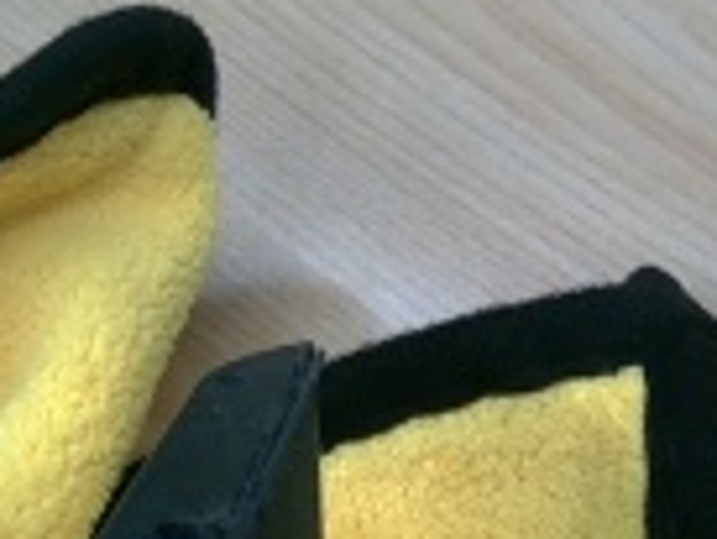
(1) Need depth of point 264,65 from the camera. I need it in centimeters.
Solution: Approx. 20.8cm.
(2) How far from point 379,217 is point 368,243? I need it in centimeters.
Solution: Approx. 0.5cm.
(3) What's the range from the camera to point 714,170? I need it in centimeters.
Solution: Approx. 17.1cm.
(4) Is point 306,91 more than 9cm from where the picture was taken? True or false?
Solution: True.
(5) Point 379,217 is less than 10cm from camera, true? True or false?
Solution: False.
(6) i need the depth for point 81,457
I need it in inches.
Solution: Approx. 4.7in.
